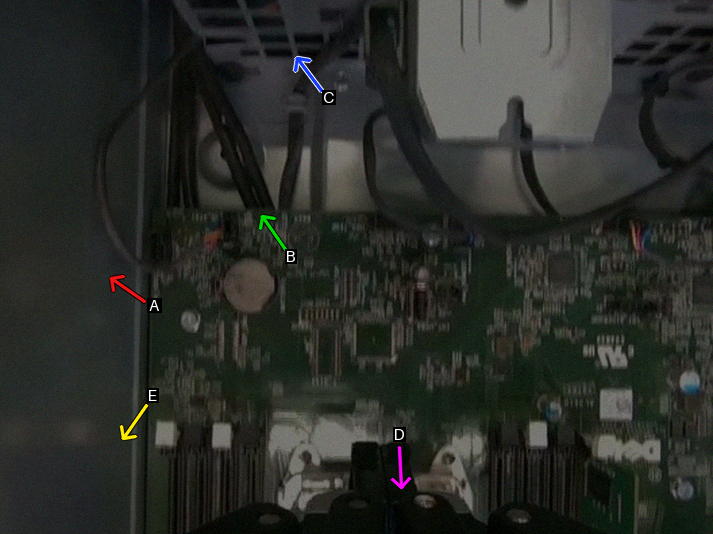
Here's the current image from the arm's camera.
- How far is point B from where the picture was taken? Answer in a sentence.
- The depth at point B is 21.1cm.
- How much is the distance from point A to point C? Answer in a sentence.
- The vector from point A to point C has a length of 11.2cm.
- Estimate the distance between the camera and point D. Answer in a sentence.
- The estimated depth of point D from the camera is 12.6cm.
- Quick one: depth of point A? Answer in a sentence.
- The image puts point A at a depth of 18.4cm.
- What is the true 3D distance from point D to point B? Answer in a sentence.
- The distance from point D to point B is 12.1cm.
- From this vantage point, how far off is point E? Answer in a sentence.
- The camera sees point E at a depth of 19.5cm.
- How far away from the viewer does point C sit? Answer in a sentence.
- The range from the camera to point C is 21.6cm.
